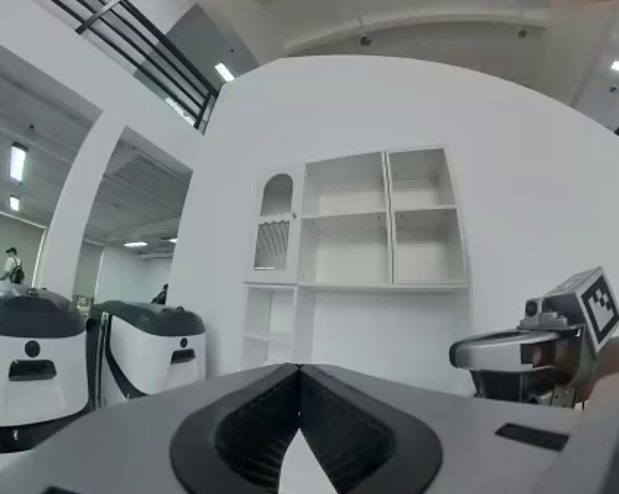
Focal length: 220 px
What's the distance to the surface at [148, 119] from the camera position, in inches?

58.8

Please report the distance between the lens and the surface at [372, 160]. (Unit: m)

1.075

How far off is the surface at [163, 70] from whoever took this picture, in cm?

171.9

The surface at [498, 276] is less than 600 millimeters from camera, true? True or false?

False

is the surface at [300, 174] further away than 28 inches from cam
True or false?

True

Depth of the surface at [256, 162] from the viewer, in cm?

164.0

